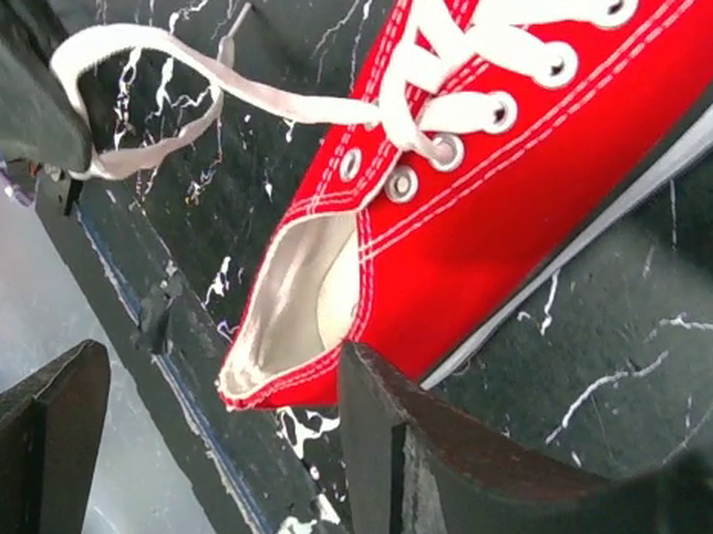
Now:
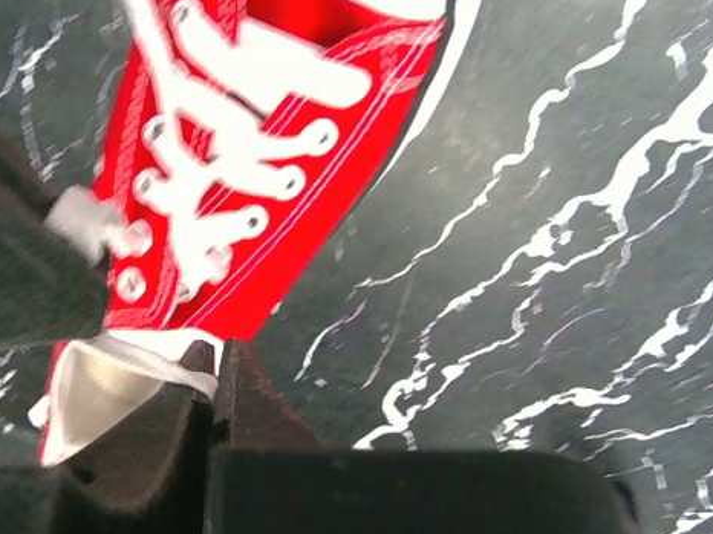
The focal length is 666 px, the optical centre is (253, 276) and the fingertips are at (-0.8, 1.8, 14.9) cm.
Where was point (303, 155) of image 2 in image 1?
[584, 26]
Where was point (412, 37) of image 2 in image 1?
out of view
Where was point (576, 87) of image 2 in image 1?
out of view
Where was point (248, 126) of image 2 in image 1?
out of view
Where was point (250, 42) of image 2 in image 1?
out of view
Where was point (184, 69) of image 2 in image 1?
out of view
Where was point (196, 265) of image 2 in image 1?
[421, 153]
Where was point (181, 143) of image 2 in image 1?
[446, 1]
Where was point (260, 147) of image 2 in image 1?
[532, 11]
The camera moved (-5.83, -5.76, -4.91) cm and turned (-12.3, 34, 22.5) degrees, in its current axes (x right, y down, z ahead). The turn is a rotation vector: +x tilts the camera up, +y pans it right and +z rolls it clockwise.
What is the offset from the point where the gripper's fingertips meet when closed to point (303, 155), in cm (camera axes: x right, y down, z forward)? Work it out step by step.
In image 1: (584, 26)
Lens distortion: small
With the camera's turn undone = (584, 26) rotated by (12.3, -34, -22.5) degrees = (31, -170)
Parallax in y = -170 - 155 = -325 px
Pixels from centre = -170 - 276 = -446 px
Depth = (focal length * move down - pixels from centre * move ahead) / parallax = (666 * (-5.76) - (-446) * (-4.91)) / (-325) = (-3836.16 - 2189.86) / (-325) = -6026.02 / (-325) = 18.5 cm
Right of the camera = (x - centre x) * depth / focal length = (303 - 253) * 18.5 / 666 = 1.4 cm
Down from the camera = (y - centre y) * depth / focal length = (155 - 276) * 18.5 / 666 = -3.4 cm
Offset = (right, down, depth) - fingertips = (1.4, -3.4, 18.5) - (-0.8, 1.8, 14.9) = (2.2, -5.2, 3.6) cm
If I closed now, would that point be between the fingertips? no
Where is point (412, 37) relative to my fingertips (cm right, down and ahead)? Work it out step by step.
In image 1: out of view, so can't triangulate
Depth ~ 16.7 cm
Right of the camera = (x - centre x) * depth / focal length = (412 - 253) * 16.7 / 666 = 4.0 cm
Down from the camera = (y - centre y) * depth / focal length = (37 - 276) * 16.7 / 666 = -6.0 cm
Offset = (right, down, depth) - fingertips = (4.0, -6.0, 16.7) - (-0.8, 1.8, 14.9) = (4.8, -7.8, 1.8) cm
If I closed now, would that point be between the fingertips? no
